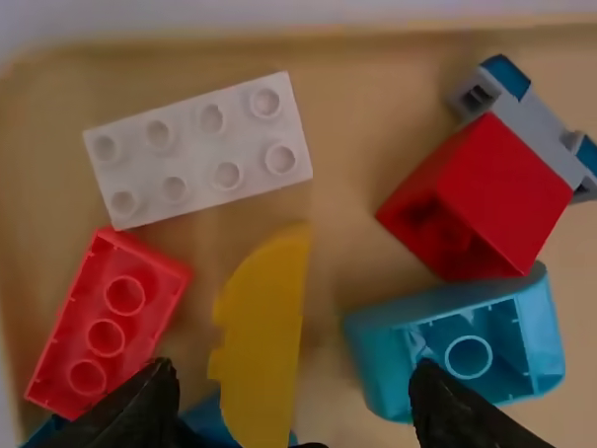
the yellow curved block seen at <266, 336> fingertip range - 0.5 in
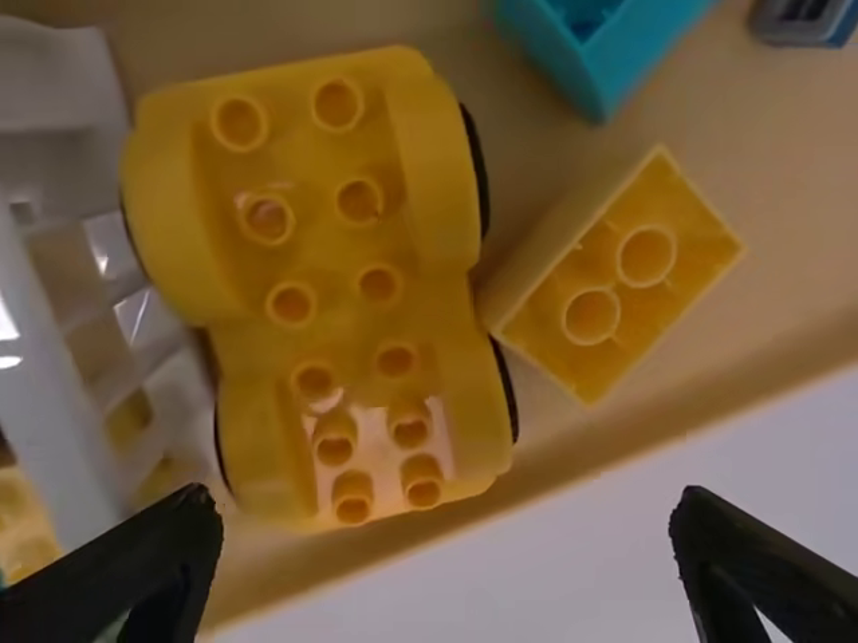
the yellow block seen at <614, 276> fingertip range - 2.3 in
